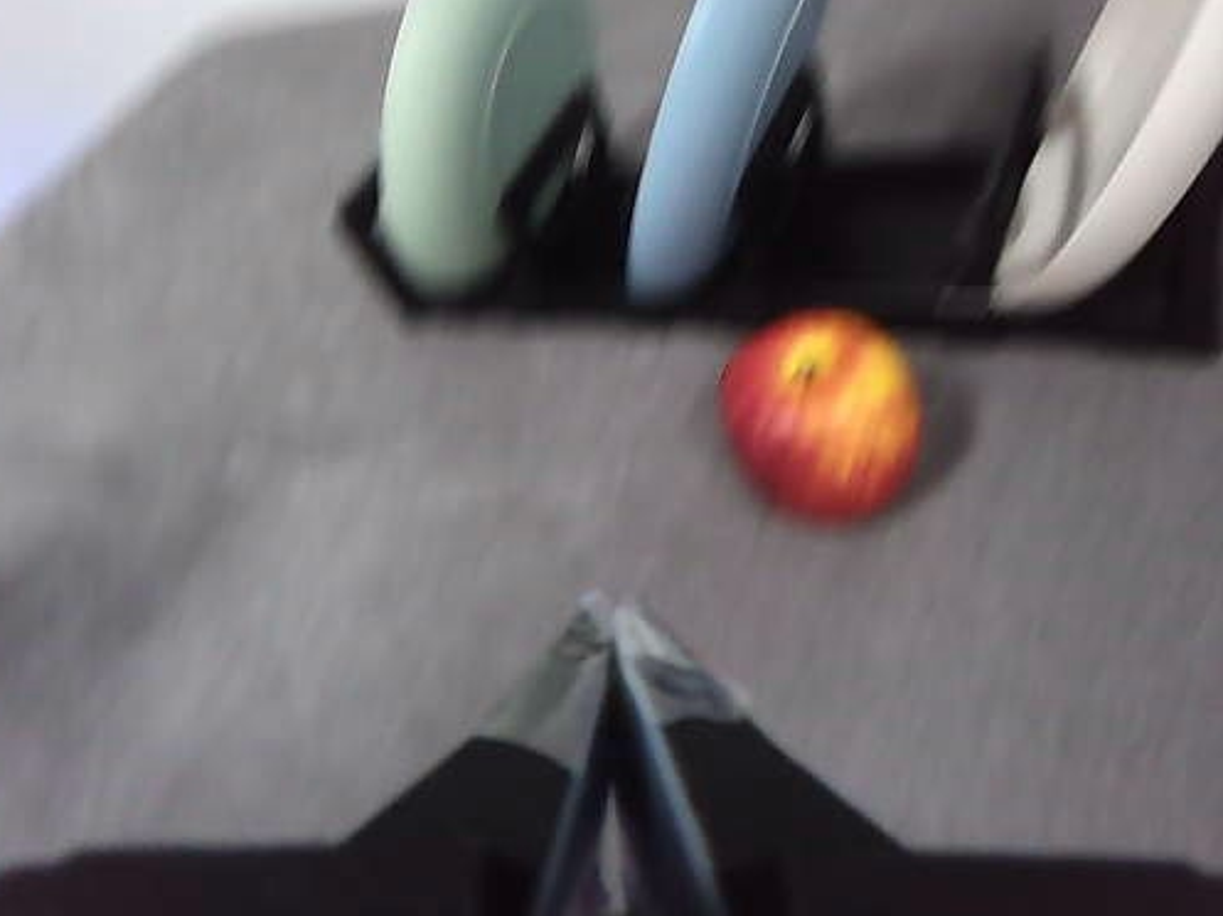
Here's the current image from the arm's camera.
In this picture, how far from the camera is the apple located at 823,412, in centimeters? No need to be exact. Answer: That's 38 cm.
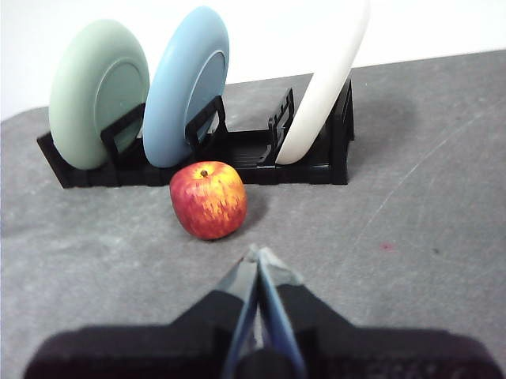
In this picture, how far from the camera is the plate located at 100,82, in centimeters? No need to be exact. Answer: That's 41 cm.
